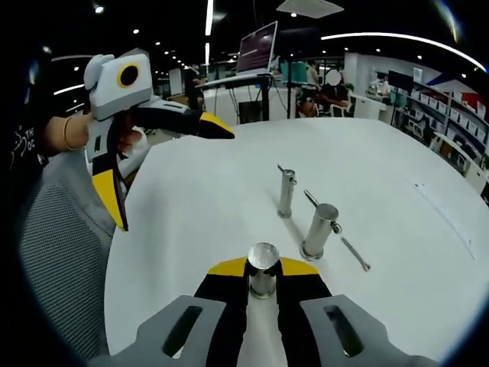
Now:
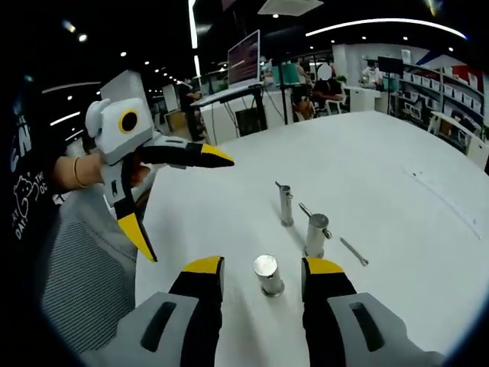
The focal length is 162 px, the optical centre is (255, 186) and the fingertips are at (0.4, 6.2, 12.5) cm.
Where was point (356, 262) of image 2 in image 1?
[357, 265]
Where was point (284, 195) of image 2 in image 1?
[287, 180]
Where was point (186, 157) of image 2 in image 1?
[182, 124]
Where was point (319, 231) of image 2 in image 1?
[327, 223]
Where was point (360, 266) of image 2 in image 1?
[361, 270]
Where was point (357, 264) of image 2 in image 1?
[359, 268]
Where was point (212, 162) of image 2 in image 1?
[210, 132]
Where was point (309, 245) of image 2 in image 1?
[309, 240]
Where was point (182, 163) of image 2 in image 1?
[178, 130]
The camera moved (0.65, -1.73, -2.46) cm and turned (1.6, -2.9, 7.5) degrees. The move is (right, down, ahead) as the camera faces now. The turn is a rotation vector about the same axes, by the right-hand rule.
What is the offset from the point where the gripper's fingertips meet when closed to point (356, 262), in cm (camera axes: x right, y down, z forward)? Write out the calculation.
Same point in image 1: (357, 265)
Lens distortion: too large to triangulate
Estimated depth ≈ 15.2 cm
Right of the camera ≈ 12.3 cm
Down from the camera ≈ 9.1 cm
From the fingertips = (right, down, depth) − fingertips = (12.3, 9.1, 15.2) − (0.4, 6.2, 12.5) = (11.9, 2.9, 2.7) cm
Between the fingers? no
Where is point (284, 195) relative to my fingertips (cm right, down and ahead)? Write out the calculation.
Same point in image 1: (287, 180)
Lens distortion: small
Corrected for the turn = (287, 180) rotated by (-1.6, 2.9, -7.5) degrees = (295, 180)
Parallax in y = 180 − 195 = -15 px
Pixels from centre = 180 − 186 = -6 px
Depth = (focal length × move down − pixels from centre × move ahead) / parallax = (162 × (-1.73) − (-6) × (-2.46)) / (-15) = (-280.26 − 14.76) / (-15) = -295.02 / (-15) = 19.7 cm
Right of the camera = (x − centre x) × depth / focal length = (284 − 255) × 19.7 / 162 = 3.5 cm
Down from the camera = (y − centre y) × depth / focal length = (195 − 186) × 19.7 / 162 = 1.1 cm
From the fingertips = (right, down, depth) − fingertips = (3.5, 1.1, 19.7) − (0.4, 6.2, 12.5) = (3.1, -5.1, 7.2) cm
Between the fingers? no
